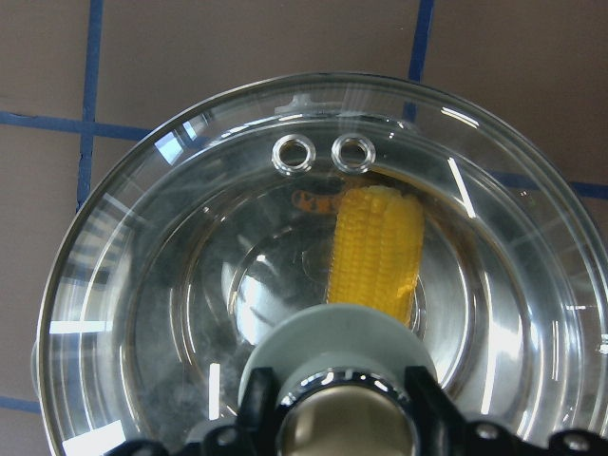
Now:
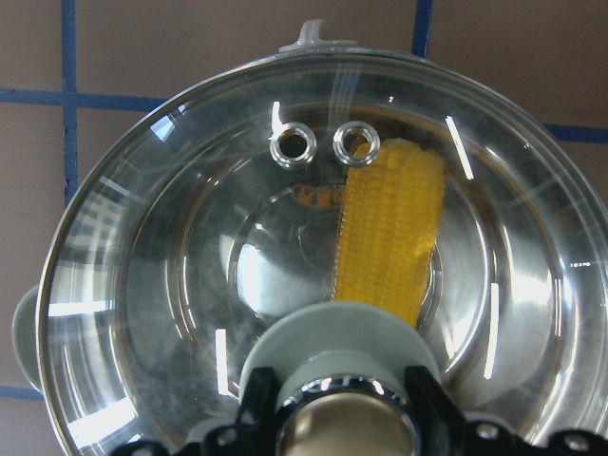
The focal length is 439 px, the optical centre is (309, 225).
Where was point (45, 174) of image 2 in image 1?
[58, 195]
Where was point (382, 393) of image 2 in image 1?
moved
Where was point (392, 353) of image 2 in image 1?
moved
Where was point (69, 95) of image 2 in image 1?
[88, 124]
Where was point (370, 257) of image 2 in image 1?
[356, 292]
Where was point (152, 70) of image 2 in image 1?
[166, 107]
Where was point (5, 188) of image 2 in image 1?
[19, 206]
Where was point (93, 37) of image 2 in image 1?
[114, 73]
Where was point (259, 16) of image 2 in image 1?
[268, 64]
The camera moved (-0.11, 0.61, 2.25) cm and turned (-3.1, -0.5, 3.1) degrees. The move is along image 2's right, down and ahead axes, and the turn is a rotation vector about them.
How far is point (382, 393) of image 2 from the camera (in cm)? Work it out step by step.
Match in image 1: it moved, so can't triangulate
Depth ≈ 12.8 cm
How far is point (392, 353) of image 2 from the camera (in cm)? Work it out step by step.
Match in image 1: it moved, so can't triangulate
Depth ≈ 15.0 cm
